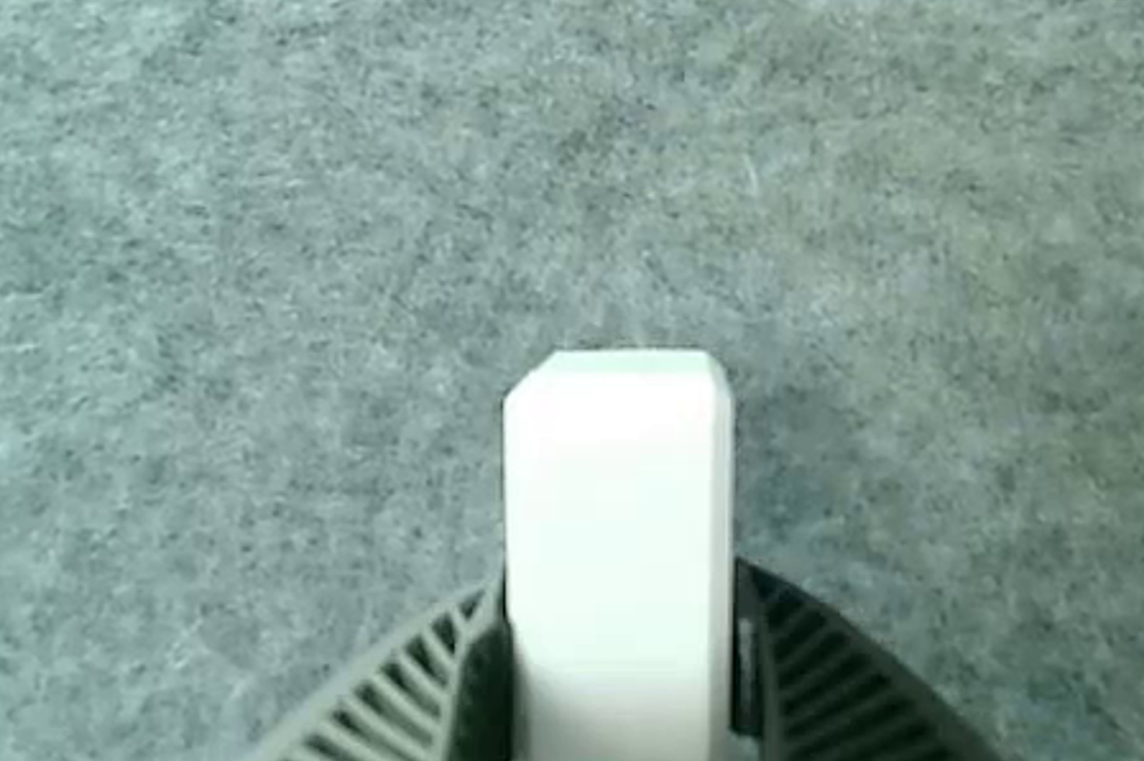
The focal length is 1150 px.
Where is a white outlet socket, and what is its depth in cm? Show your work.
Location: (619, 555)
Edges: (511, 629), (731, 629)
Size in the image = 731 − 511 = 220 px
True size ≈ 2.2 cm
Distance = focal length × true size / size in the image = 1150 × 2.2 / 220 = 11.5 cm
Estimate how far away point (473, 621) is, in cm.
11.5
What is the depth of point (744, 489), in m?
0.173
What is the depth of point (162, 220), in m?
0.188
